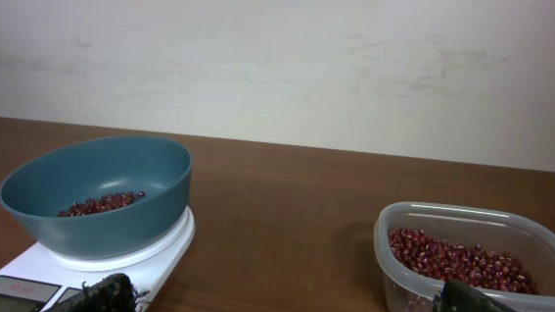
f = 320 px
How far must you still advance to be level with the bowl seen at x=94, y=168, in inches? Reply in plain English.

The bowl seen at x=94, y=168 is 11 inches ahead.

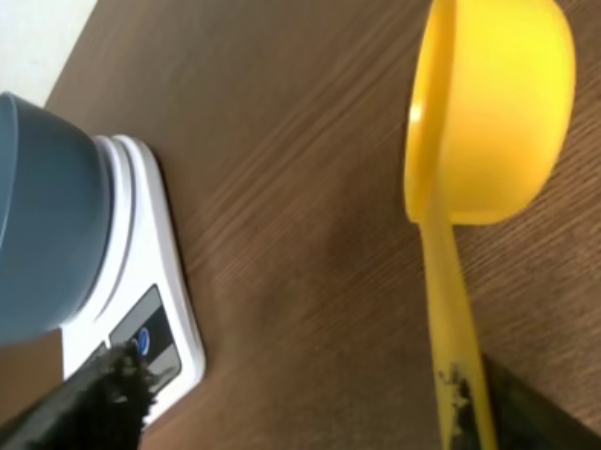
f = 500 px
How far must you still advance to be level with the yellow scoop, in inches? Reply in plain English.

The yellow scoop is 2 inches ahead.

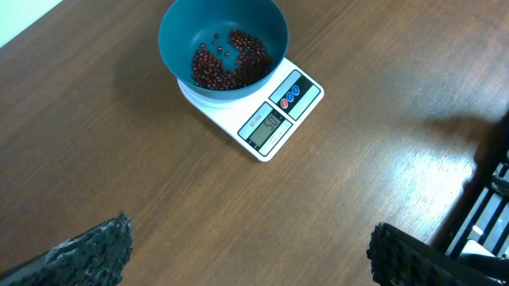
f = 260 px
How far must you still advance to be level with the scale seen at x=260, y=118, in inches? Reply in plain English.

The scale is 12 inches ahead.

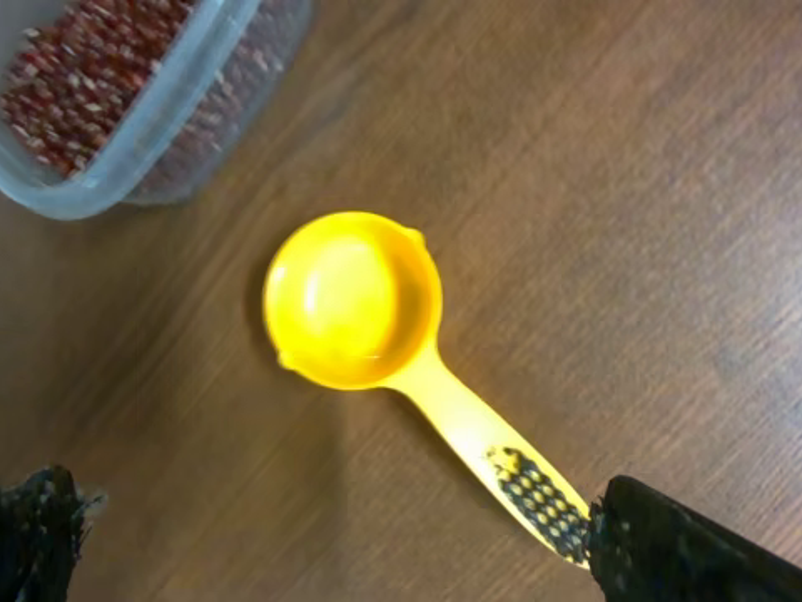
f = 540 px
How far must you still advance to be level with the yellow scoop, in inches? Reply in plain English.

The yellow scoop is 5 inches ahead.

